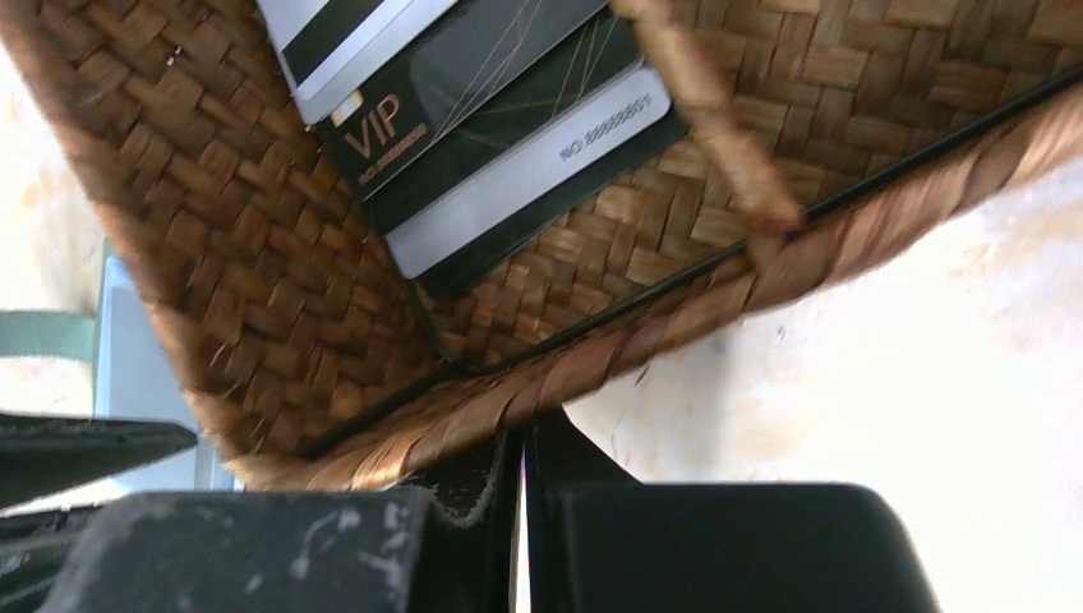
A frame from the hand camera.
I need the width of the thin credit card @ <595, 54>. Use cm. 1.4 cm.
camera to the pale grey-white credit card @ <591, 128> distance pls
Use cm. 13.8 cm.
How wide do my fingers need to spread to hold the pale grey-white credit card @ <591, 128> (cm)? 1.5 cm.
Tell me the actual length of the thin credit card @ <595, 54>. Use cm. 8.7 cm.
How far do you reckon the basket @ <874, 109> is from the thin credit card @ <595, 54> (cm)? 6.3 cm.
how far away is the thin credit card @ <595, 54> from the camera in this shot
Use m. 0.134 m.
